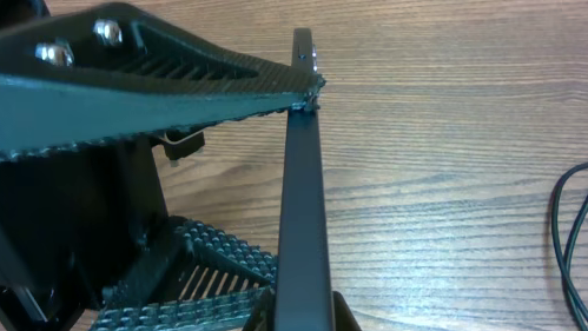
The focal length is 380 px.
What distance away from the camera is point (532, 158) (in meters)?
0.325

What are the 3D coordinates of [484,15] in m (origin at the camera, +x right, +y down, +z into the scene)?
(0.203, -0.159, 0.395)

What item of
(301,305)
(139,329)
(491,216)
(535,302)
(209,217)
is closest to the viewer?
(301,305)

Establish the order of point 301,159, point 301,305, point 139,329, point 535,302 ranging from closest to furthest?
1. point 301,305
2. point 301,159
3. point 139,329
4. point 535,302

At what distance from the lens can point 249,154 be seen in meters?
0.375

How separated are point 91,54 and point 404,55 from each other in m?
0.347

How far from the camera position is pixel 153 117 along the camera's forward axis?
0.296ft

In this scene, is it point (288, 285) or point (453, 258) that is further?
point (453, 258)

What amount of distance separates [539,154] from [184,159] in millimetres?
330

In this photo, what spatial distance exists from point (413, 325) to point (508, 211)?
124mm

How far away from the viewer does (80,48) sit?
0.316 ft

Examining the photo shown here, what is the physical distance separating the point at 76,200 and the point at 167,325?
52 millimetres

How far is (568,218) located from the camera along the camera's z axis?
29.9cm

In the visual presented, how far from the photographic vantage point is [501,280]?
290 mm

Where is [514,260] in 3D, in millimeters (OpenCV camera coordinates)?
(176, 76, 294)

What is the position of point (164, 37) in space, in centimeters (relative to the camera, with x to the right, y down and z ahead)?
(-3.7, -3.7, 11.2)

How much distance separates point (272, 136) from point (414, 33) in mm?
187

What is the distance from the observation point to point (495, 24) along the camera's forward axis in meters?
0.389

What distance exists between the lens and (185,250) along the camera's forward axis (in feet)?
0.549

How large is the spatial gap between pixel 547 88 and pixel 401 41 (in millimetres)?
148

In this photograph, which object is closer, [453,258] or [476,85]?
[453,258]

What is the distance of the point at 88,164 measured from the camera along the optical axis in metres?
0.133

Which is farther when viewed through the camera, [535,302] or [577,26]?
[577,26]
